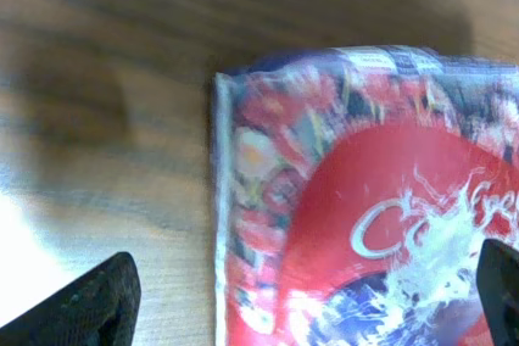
The gripper is lined up with the packet @ (379,151) once it moves 2.3cm to the right and 2.1cm up.
The forward offset of the packet @ (379,151) from the gripper's fingertips along the gripper's pointing direction is 2.7cm.
